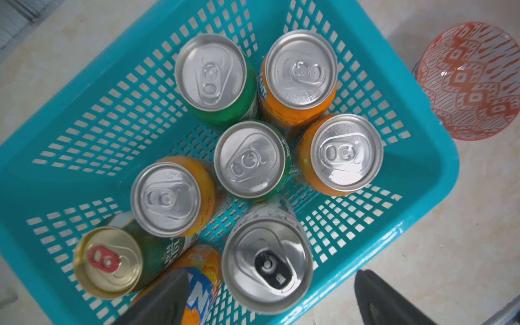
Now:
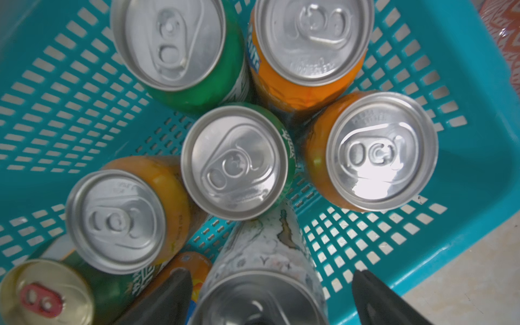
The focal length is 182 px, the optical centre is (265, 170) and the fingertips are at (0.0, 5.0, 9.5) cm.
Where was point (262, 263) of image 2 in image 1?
[269, 215]
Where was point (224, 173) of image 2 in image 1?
[242, 165]
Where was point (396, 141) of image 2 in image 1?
[356, 145]
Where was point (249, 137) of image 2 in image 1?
[260, 141]
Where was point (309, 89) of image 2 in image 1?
[299, 111]
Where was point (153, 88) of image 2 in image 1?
[197, 109]
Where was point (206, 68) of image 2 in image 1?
[233, 97]
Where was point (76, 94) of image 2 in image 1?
[128, 113]
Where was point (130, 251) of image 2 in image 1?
[173, 221]
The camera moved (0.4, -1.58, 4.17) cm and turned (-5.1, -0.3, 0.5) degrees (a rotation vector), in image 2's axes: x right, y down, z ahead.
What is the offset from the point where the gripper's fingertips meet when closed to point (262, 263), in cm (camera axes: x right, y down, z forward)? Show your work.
Match in image 1: (269, 215)
Lens distortion: small
Corrected for the turn = (269, 215) rotated by (5.1, 0.3, -0.5) degrees = (270, 198)
Parallax in y = 198 - 263 = -65 px
Pixels from centre = 198 - 170 = 28 px
Depth = (focal length * move down - pixels from centre * move ahead) / parallax = (182 * (-1.58) - 28 * 4.17) / (-65) = (-287.56 - 116.76) / (-65) = -404.32 / (-65) = 6.2 cm
Right of the camera ≈ -0.1 cm
Down from the camera ≈ 3.0 cm
Offset = (right, down, depth) - fingertips = (-0.1, 3.0, 6.2) - (0.0, 5.0, 9.5) = (-0.1, -2.0, -3.3) cm
Between the fingers? no
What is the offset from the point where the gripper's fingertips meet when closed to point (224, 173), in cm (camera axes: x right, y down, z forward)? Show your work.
Match in image 1: (242, 165)
Lens distortion: small
Corrected for the turn = (242, 165) rotated by (5.1, 0.3, -0.5) degrees = (243, 149)
Parallax in y = 149 - 173 = -24 px
Pixels from centre = 149 - 170 = -21 px
Depth = (focal length * move down - pixels from centre * move ahead) / parallax = (182 * (-1.58) - (-21) * 4.17) / (-24) = (-287.56 - (-87.57)) / (-24) = -199.99 / (-24) = 8.3 cm
Right of the camera = (x - centre x) * depth / focal length = (224 - 265) * 8.3 / 182 = -1.9 cm
Down from the camera = (y - centre y) * depth / focal length = (173 - 170) * 8.3 / 182 = 0.1 cm
Offset = (right, down, depth) - fingertips = (-1.9, 0.1, 8.3) - (0.0, 5.0, 9.5) = (-1.9, -4.9, -1.2) cm
Between the fingers? no
